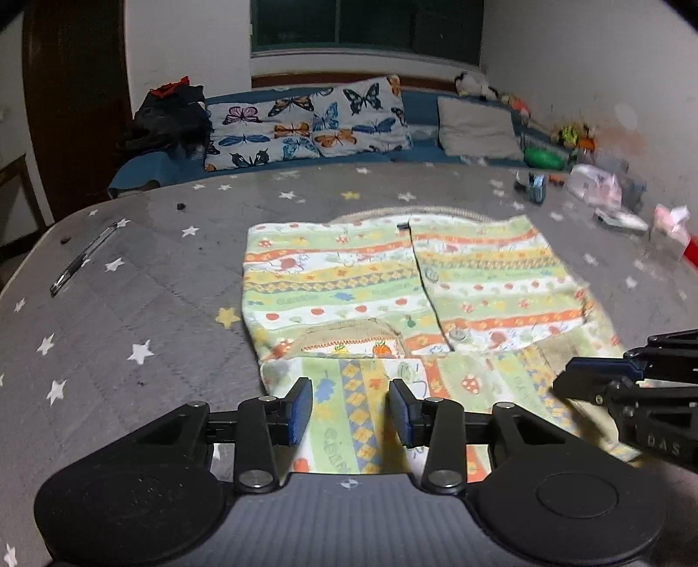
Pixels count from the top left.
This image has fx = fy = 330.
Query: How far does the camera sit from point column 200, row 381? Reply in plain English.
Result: Point column 200, row 381 is at a depth of 19.6 centimetres.
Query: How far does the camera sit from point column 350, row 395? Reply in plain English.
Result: Point column 350, row 395 is at a depth of 16.5 centimetres.
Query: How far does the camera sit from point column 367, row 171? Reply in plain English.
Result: Point column 367, row 171 is at a depth of 49.2 centimetres.
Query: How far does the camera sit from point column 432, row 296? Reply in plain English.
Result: Point column 432, row 296 is at a depth of 26.4 centimetres.
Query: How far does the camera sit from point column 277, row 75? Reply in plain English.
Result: Point column 277, row 75 is at a depth of 172.3 centimetres.
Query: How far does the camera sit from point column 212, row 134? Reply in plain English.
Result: Point column 212, row 134 is at a depth of 146.1 centimetres.
